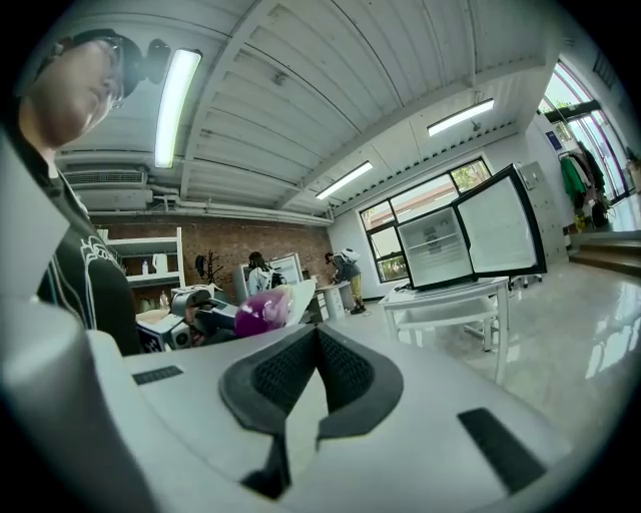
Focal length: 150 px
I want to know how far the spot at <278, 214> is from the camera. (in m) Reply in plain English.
The depth at the spot at <278, 214> is 3.19 meters.
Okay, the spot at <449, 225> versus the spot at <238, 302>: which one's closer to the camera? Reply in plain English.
The nearer to the camera, of the spot at <449, 225> and the spot at <238, 302>, is the spot at <449, 225>.
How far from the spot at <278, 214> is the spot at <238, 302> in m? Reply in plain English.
The vector from the spot at <238, 302> to the spot at <278, 214> has a length of 1.94 meters.
